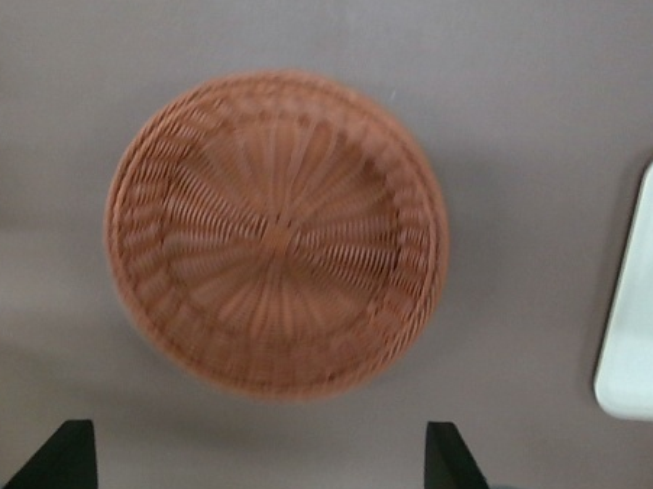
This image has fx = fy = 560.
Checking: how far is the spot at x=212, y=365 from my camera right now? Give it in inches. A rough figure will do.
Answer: 21 in
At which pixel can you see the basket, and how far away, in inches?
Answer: x=277, y=233, 20 in
